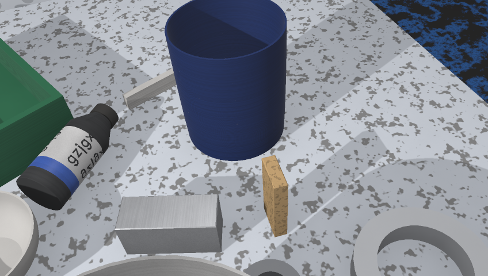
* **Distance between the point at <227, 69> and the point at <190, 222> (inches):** 5
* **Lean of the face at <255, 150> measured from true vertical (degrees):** 2
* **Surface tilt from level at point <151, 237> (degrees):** 90
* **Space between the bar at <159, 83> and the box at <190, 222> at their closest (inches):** 7
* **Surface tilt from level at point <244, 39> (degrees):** 90
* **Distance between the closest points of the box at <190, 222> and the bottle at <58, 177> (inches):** 3
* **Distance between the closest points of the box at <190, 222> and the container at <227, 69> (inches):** 3
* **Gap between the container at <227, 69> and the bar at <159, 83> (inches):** 2
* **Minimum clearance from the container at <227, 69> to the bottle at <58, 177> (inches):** 3
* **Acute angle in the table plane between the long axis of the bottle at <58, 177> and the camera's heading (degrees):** 24
